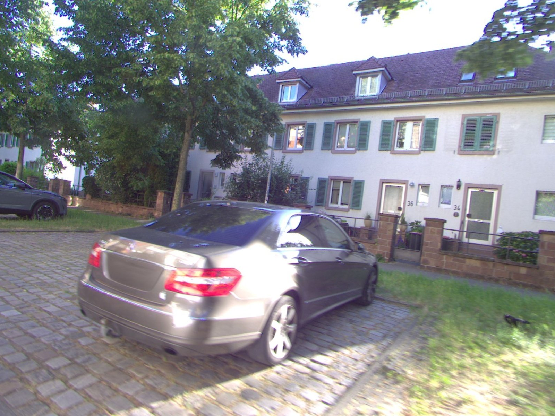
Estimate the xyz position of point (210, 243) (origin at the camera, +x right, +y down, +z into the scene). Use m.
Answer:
(-0.57, 0.30, 2.93)

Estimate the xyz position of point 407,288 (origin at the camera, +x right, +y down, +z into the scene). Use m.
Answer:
(2.67, 1.59, 6.89)

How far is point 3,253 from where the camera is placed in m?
6.62

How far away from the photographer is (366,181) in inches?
626

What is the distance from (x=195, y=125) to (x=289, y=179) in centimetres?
446

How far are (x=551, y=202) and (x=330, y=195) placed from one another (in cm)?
882

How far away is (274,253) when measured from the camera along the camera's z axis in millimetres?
3178

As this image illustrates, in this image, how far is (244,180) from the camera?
53.4 feet

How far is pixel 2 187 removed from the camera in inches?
446

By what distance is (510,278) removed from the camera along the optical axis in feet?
30.4

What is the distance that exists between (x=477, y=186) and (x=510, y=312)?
9146 millimetres

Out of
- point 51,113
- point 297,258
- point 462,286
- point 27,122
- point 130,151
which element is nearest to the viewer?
point 297,258

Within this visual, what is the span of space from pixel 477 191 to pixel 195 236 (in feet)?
44.6

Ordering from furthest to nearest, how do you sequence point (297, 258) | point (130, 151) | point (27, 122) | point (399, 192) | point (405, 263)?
point (27, 122), point (399, 192), point (130, 151), point (405, 263), point (297, 258)

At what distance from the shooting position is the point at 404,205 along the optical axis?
14846mm

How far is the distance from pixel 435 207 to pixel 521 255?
362cm

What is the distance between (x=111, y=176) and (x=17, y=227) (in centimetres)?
985

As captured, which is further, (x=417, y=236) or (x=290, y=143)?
(x=290, y=143)

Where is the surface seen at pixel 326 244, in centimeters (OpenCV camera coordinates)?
(59, 42, 405)

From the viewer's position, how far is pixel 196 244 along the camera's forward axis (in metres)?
2.88

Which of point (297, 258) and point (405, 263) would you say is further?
point (405, 263)

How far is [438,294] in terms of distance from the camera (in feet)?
20.7

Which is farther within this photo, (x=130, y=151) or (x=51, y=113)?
(x=51, y=113)
